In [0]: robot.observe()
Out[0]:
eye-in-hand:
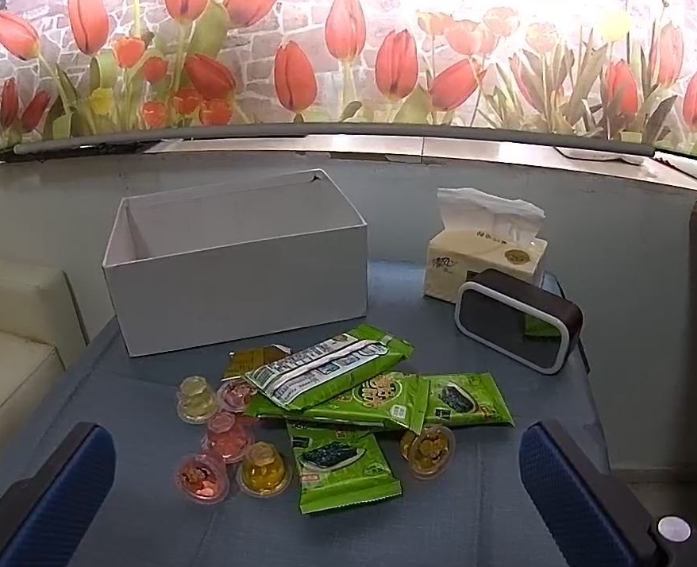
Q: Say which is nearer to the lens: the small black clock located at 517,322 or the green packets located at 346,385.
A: That would be the green packets.
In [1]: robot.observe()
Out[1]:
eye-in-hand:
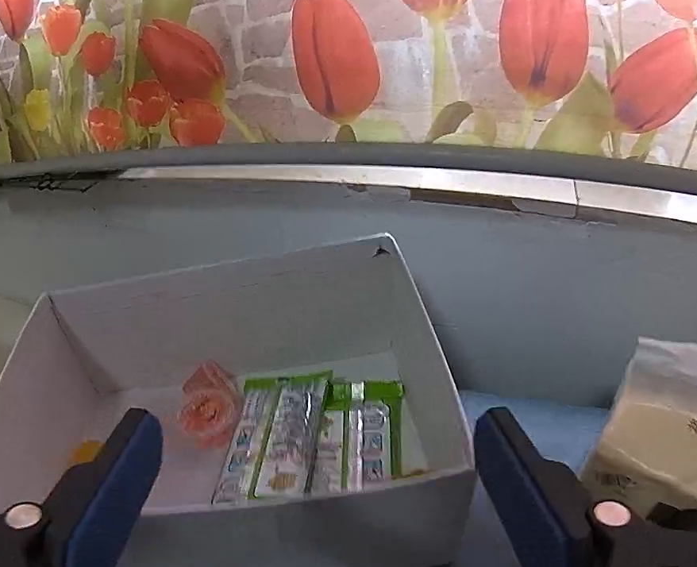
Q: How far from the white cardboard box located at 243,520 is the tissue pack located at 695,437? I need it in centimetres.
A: approx 25.4 cm
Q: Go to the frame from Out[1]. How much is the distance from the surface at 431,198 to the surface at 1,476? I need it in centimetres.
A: I'd say 38.7 cm.
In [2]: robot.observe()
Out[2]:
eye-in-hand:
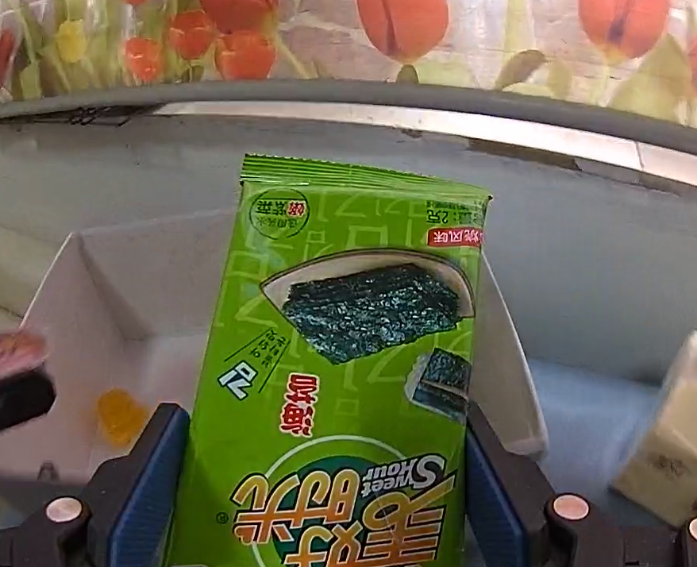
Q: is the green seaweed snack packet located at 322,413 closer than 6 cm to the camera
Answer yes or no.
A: No
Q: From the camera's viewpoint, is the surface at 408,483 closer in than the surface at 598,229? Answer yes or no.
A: Yes
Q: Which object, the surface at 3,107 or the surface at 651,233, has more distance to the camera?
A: The farther one is the surface at 3,107.
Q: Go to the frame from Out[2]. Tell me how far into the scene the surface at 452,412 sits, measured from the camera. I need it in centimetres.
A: The camera is 10.7 cm from the surface at 452,412.
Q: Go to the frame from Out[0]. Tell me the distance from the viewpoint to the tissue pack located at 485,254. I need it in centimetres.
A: I'd estimate 55.5 cm.
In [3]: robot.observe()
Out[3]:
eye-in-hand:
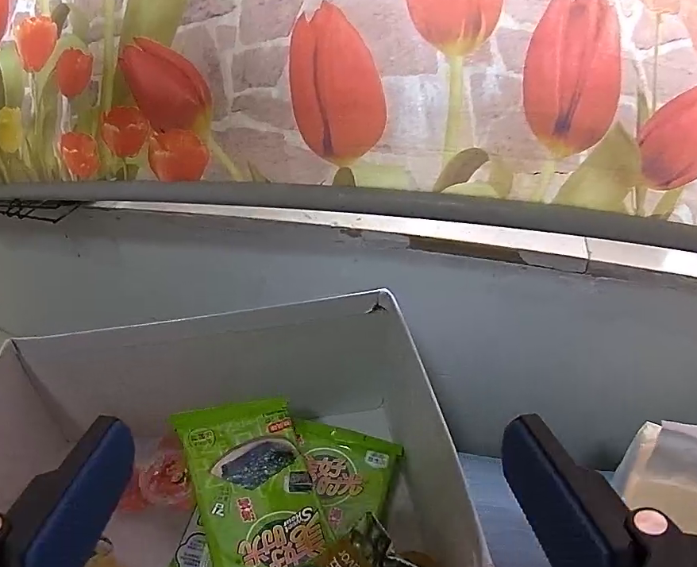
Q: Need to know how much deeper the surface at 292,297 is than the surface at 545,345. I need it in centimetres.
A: 6.5 cm behind.
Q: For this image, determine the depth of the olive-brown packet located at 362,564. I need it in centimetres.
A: The olive-brown packet located at 362,564 sits about 24.2 cm away.
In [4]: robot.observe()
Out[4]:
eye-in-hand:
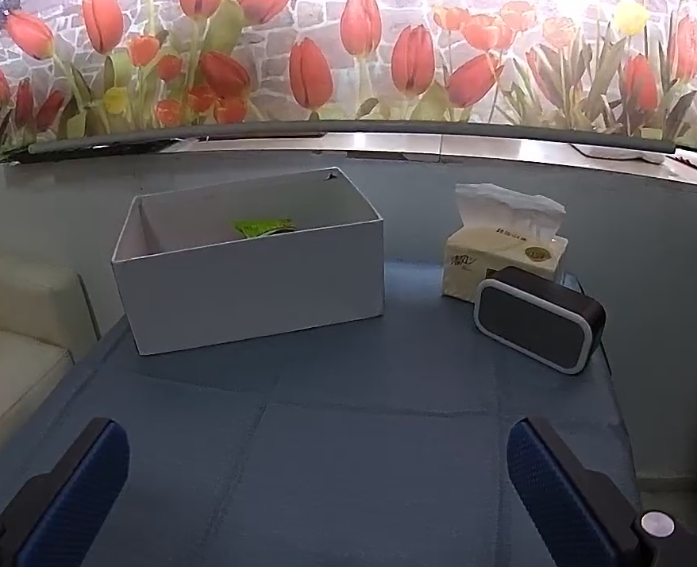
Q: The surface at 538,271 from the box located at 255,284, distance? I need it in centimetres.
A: That's roughly 30.6 cm.
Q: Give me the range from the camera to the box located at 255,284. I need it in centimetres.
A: Somewhere near 50.4 cm.
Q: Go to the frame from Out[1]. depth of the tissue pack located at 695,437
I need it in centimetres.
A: The tissue pack located at 695,437 sits about 22.3 cm away.
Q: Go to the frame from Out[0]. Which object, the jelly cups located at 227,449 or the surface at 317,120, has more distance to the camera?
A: The surface at 317,120, I'd say.
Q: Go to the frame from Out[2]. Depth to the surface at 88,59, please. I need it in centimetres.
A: Looks like 39.2 cm.
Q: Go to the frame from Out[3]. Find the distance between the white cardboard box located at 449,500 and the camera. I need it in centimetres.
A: It's 22.3 cm away.
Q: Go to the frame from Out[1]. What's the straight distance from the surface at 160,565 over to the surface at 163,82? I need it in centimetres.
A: The distance is about 35.7 cm.
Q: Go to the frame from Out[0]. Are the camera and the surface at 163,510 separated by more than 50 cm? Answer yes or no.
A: No
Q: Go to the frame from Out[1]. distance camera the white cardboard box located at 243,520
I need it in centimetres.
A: Roughly 19.7 cm.
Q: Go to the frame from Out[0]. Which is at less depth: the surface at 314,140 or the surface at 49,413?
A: Going with the surface at 49,413.
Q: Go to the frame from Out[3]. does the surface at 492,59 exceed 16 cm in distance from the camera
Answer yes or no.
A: Yes
